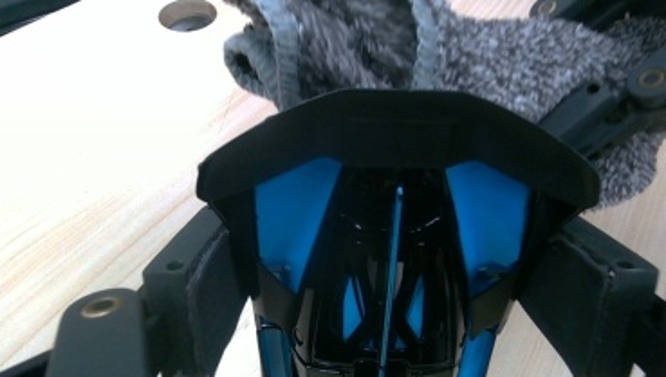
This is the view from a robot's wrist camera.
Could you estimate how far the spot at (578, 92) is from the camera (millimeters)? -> Approximately 100 millimeters.
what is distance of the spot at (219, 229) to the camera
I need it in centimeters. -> The spot at (219, 229) sits about 8.1 centimeters away.
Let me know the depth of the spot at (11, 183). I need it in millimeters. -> Somewhere near 244 millimeters.
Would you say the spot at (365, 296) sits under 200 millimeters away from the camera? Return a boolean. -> True
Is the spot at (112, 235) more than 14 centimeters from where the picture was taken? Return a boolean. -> True
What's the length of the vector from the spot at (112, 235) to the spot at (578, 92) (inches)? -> Estimated: 9.3 inches.
